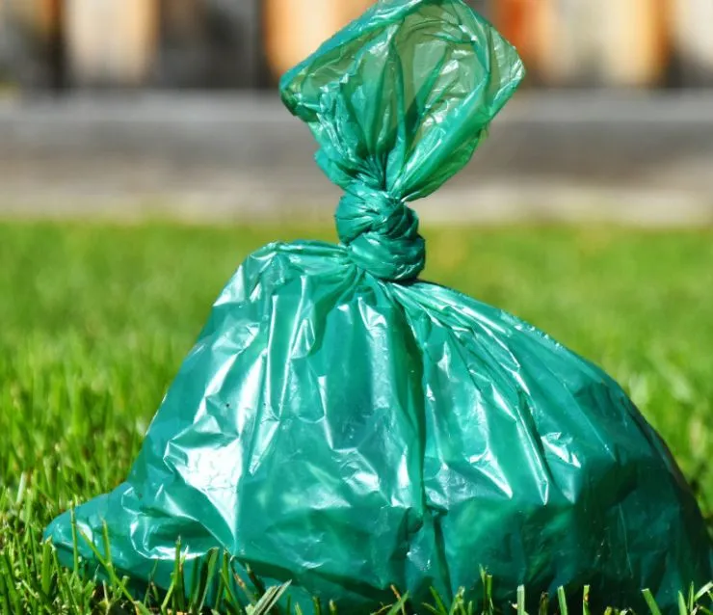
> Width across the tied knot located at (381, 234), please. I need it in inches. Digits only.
0.8
